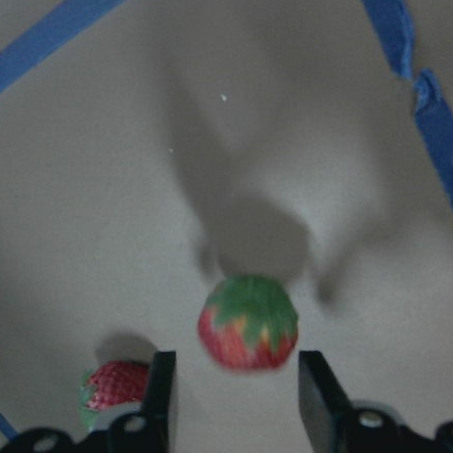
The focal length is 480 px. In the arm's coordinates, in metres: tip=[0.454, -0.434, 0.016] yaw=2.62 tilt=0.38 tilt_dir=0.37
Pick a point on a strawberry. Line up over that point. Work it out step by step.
Strawberry: at (247, 319)
Spot straight below the gripper: (248, 335)
Gap right in the picture: about 0.003 m
Gap up in the picture: about 0.026 m
Picture right, in the arm's axes = (cos(yaw), sin(yaw)) = (cos(2.62), sin(2.62)) = (-0.867, 0.498)
Picture up, in the arm's axes = (-sin(yaw), cos(yaw)) = (-0.498, -0.867)
Move = gap right * picture right + gap up * picture up = 0.003 * (-0.867, 0.498) + 0.026 * (-0.498, -0.867) = (-0.016, -0.021) m
Target = tip + move = (0.454, -0.434) + (-0.016, -0.021) = (0.438, -0.455) m
Length of the move = sqrt((-0.016)^2 + (-0.021)^2) = 0.026 m
Lined up already (within 0.02 m)? 0.026 >= 0.02, so no
